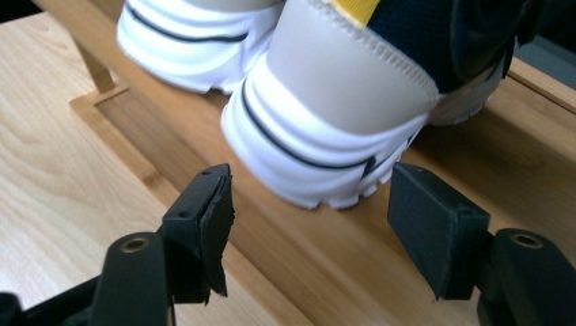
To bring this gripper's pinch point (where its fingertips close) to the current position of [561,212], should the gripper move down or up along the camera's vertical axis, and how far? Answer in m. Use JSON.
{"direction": "down", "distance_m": 0.021}

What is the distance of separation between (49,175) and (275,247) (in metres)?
0.25

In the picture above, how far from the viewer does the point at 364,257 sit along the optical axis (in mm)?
125

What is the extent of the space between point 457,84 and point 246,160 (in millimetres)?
87

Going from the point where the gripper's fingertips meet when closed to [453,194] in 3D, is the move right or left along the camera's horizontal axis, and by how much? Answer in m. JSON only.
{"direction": "right", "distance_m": 0.034}

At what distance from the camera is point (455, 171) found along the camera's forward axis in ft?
0.55

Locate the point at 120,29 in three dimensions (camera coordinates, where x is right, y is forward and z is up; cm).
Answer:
(-8.6, 15.1, 6.9)

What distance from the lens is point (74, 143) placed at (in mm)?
333

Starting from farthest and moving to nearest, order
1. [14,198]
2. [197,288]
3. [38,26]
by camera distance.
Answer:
1. [38,26]
2. [14,198]
3. [197,288]

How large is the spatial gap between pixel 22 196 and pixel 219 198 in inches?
12.86

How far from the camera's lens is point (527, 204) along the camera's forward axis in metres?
0.16

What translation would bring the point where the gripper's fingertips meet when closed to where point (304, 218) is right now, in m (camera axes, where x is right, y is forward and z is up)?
(-0.001, 0.017, -0.018)

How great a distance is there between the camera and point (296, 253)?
308 millimetres

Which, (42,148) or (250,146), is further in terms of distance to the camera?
(42,148)

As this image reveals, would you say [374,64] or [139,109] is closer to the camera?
[374,64]

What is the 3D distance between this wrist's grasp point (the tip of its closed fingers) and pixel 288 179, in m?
0.01

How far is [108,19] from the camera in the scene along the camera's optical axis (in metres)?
0.17

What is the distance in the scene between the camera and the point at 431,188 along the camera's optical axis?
8.0 centimetres

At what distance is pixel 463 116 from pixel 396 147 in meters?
0.09

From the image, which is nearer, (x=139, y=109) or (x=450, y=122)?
(x=450, y=122)

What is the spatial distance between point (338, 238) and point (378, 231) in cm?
1.9

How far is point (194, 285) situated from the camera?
0.232ft

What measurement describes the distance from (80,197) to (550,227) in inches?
15.07

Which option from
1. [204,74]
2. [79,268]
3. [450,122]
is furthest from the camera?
[79,268]

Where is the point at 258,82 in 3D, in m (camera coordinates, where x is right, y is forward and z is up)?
(-0.011, 0.117, 0.032)

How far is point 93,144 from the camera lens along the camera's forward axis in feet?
1.11

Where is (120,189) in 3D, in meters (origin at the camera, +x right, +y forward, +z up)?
(-0.179, 0.314, -0.029)
